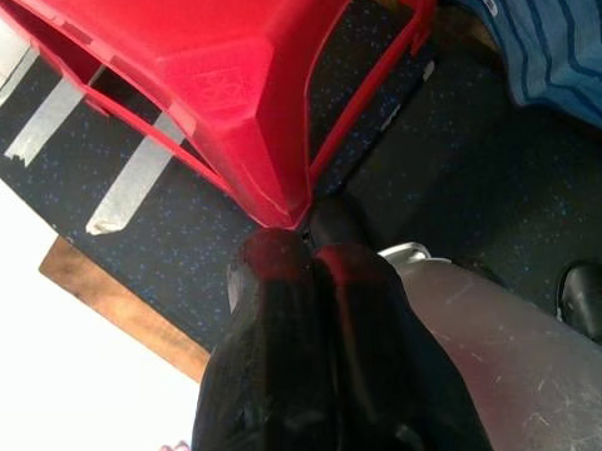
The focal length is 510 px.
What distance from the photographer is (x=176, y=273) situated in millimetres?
705

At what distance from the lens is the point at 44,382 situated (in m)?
0.780

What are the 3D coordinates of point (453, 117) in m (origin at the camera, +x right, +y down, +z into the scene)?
(0.196, -0.141, 0.676)

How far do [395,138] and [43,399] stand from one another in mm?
659

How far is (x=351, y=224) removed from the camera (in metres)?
0.664

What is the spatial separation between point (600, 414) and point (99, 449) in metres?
0.825

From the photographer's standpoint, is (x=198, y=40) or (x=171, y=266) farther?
(x=171, y=266)

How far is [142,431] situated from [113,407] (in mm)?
57

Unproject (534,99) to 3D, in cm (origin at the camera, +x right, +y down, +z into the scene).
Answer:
(27.6, -15.0, 62.2)

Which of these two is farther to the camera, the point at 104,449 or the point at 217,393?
the point at 104,449

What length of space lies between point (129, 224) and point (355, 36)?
40.0 cm

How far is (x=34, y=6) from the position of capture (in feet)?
0.848

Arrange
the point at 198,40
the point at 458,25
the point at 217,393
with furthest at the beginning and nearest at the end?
the point at 458,25
the point at 198,40
the point at 217,393

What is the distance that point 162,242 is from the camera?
704mm

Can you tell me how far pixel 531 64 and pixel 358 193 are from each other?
0.249m

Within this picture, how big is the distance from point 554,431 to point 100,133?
0.701m

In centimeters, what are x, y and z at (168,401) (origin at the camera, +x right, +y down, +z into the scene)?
(-20.2, 26.7, 77.5)

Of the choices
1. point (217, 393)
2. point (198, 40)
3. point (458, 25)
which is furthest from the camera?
point (458, 25)

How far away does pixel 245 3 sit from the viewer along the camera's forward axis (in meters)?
0.233

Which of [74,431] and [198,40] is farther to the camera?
[74,431]

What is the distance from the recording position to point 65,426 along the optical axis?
78.1 cm

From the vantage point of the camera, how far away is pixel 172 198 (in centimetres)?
70.1

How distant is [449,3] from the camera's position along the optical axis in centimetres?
65.5
